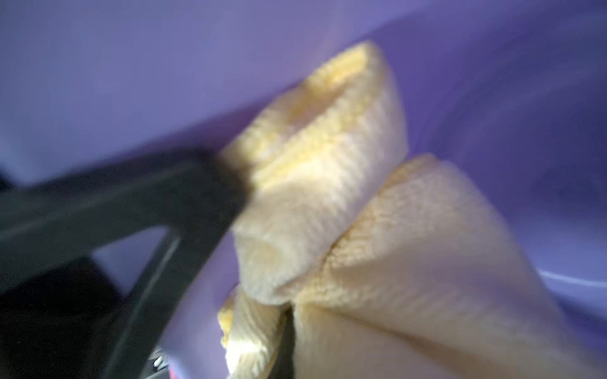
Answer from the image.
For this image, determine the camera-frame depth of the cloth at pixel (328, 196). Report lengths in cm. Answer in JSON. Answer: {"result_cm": 5.5}
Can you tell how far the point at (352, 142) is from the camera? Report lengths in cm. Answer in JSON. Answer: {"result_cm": 5.1}
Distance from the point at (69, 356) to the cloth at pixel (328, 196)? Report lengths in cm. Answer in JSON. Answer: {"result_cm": 7.6}
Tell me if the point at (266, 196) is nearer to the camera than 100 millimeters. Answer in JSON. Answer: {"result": true}
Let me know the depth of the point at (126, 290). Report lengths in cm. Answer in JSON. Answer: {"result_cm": 6.0}
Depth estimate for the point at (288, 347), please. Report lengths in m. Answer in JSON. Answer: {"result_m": 0.066}
